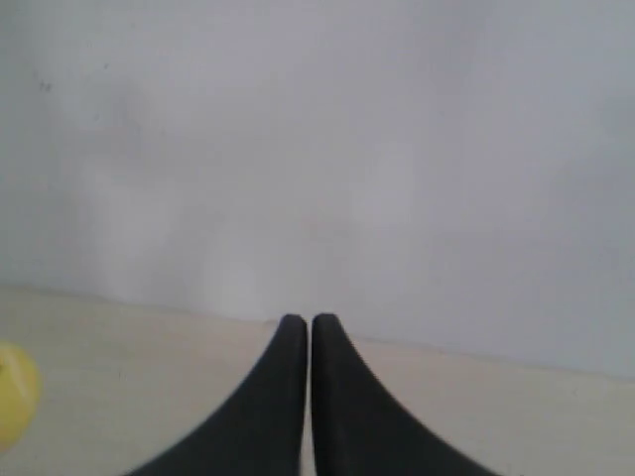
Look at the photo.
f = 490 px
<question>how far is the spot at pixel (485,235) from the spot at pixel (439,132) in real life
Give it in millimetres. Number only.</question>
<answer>126</answer>
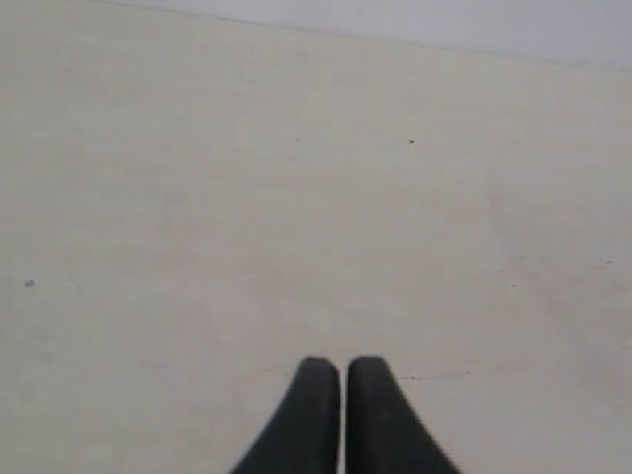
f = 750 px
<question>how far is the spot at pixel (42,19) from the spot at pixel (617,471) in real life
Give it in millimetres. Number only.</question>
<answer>535</answer>
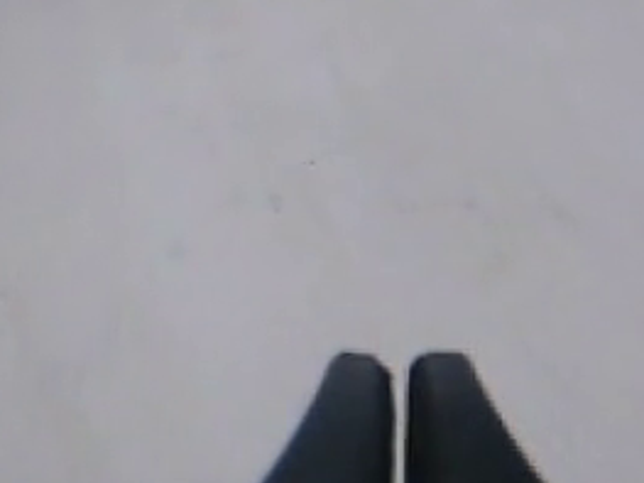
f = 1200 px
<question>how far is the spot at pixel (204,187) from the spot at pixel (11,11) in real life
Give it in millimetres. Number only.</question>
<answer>116</answer>
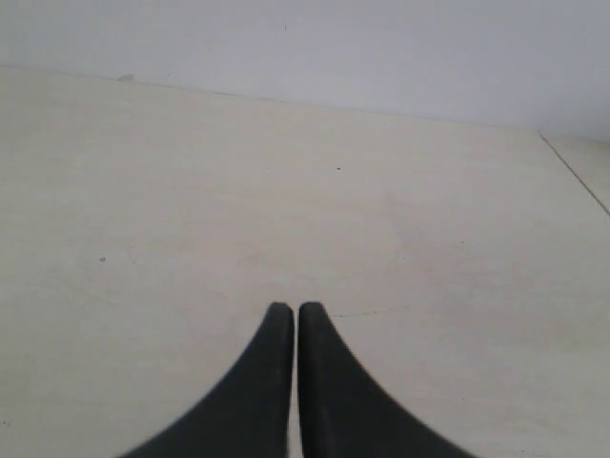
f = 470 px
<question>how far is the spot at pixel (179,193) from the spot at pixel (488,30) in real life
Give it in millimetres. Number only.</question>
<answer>438</answer>
